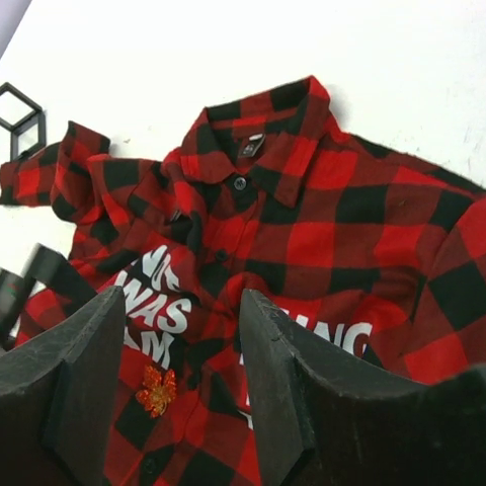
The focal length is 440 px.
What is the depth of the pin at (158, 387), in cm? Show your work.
Physical span: about 4.0 cm
Edge pixels: (149, 413), (165, 371)
Span in pixels = sqrt((165 - 149)^2 + (413 - 371)^2) = 45 px
Depth = focal length * physical span / span in pixels = 440 * 4.0 / 45 = 39.1 cm
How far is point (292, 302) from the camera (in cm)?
35.1
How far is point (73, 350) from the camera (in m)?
0.09
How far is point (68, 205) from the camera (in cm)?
52.4
